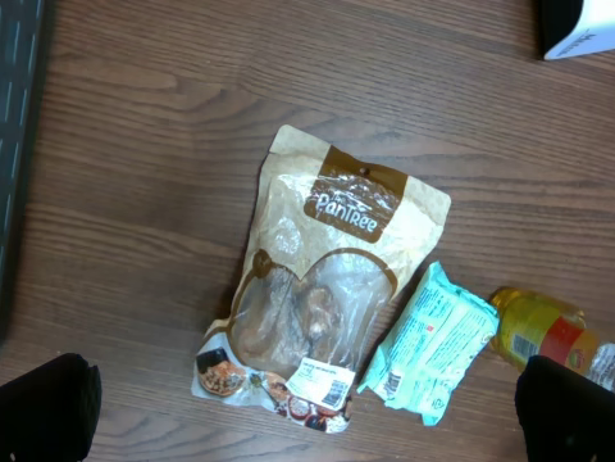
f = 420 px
### If a divider is placed between the white barcode scanner and the teal packet at pixel (x=443, y=329), on which side of it in the image does the teal packet at pixel (x=443, y=329) end up, left or right?
a. left
b. right
a

### Trimming the image from the bottom edge upward, which of the white barcode scanner or the teal packet at pixel (x=443, y=329) stays visible longer?
a. the teal packet
b. the white barcode scanner
b

### If I'm looking into the lens and want the teal packet at pixel (x=443, y=329) moved next to the white barcode scanner, do I move it to my left or right?
a. right
b. left
b

